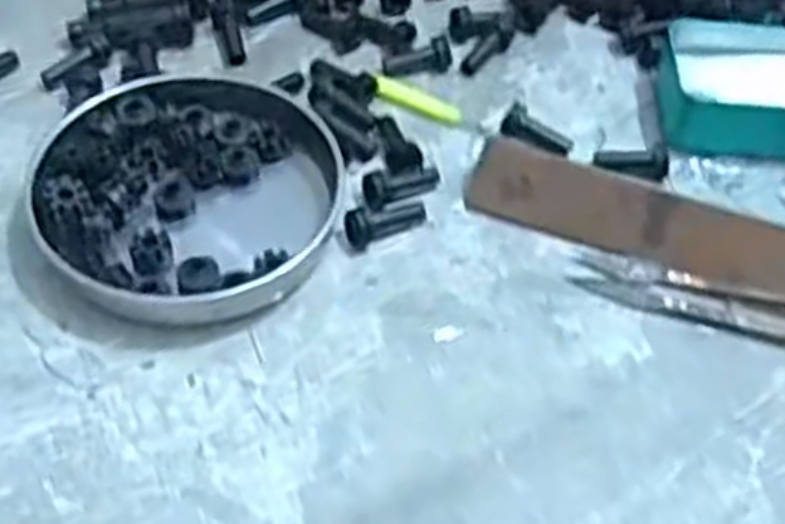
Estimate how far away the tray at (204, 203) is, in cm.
50.4
